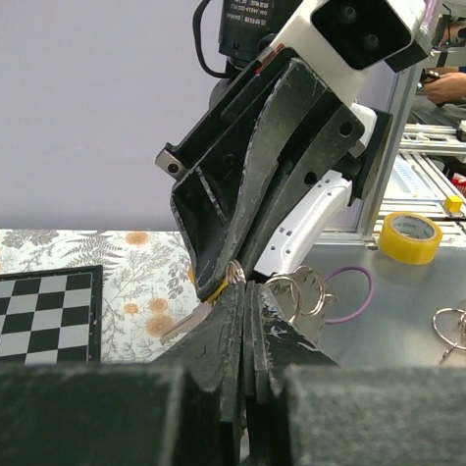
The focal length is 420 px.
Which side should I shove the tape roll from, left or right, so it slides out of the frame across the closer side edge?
left

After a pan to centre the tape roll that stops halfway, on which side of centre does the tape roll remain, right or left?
right

